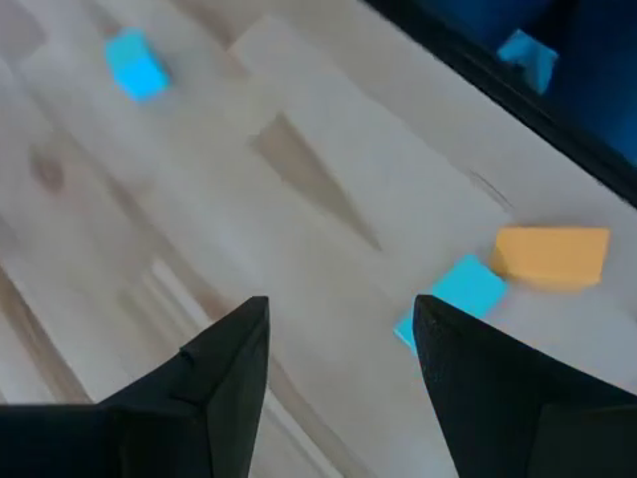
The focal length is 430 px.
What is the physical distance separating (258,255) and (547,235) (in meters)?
0.170

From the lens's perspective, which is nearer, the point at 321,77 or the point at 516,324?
the point at 516,324

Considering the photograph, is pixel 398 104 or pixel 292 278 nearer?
pixel 292 278

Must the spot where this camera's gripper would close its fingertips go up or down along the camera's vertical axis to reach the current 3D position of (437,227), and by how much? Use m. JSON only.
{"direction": "up", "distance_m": 0.027}

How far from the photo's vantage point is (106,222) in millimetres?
295

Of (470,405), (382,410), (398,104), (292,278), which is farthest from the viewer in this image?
(398,104)

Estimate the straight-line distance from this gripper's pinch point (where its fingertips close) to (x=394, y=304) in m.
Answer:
0.157

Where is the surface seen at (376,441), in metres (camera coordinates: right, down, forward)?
(0.032, 0.114, 0.241)

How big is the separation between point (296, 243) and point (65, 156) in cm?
18.9

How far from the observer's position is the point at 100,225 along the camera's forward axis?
29.5 centimetres

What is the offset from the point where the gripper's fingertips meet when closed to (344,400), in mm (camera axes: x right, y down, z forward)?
(8, 74, 139)

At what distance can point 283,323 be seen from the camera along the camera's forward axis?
0.265m

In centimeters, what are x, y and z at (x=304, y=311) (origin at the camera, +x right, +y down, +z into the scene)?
(-0.9, 4.5, 26.5)

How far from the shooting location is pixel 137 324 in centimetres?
27.4

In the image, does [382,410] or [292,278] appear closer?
[382,410]

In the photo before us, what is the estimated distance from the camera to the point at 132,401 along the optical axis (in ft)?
0.186

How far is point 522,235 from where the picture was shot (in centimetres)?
25.0

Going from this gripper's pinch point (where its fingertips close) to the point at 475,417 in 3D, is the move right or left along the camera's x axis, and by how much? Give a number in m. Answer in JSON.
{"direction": "right", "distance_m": 0.020}

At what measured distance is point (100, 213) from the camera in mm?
298

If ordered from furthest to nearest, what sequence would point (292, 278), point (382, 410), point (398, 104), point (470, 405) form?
point (398, 104) → point (292, 278) → point (382, 410) → point (470, 405)

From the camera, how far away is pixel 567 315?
24.8cm

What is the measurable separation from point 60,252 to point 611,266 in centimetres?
35.3

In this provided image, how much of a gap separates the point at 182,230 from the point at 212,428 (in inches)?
9.53

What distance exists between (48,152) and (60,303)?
117 mm

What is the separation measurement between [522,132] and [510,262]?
0.090 metres

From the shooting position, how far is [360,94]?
0.299 meters

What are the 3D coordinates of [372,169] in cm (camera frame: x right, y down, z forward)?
(3.5, -4.6, 28.4)
